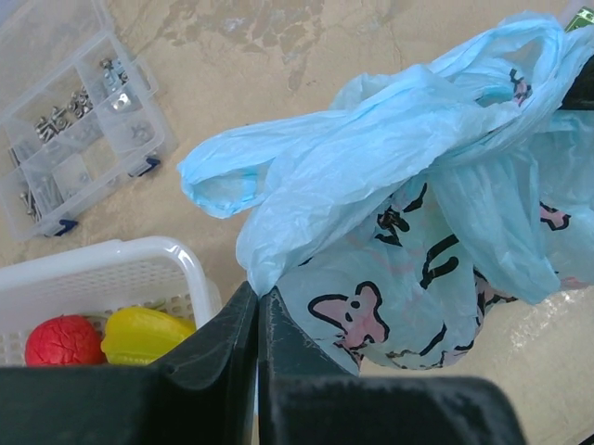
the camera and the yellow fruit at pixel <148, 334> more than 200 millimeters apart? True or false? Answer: True
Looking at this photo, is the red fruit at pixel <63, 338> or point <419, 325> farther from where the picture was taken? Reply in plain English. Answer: Farther: the red fruit at pixel <63, 338>
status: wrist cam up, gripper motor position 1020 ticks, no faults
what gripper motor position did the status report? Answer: It reported 1020 ticks.
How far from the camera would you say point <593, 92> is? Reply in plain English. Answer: I'd estimate 168 millimeters.
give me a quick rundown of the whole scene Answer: Wrist view over a beige, worn-looking surface, with a light blue plastic bag with pink and black cartoon prints at the dark gripper tips. A clear compartment box of screws and other small metal hardware is at upper left. Below it is a white perforated basket with a red item and a yellow item in it.
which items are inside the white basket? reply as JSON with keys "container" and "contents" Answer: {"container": "white basket", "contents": ["red round item", "yellow elongated item"]}
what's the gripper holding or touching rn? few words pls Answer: a thin plastic bag
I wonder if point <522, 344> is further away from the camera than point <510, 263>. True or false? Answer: True
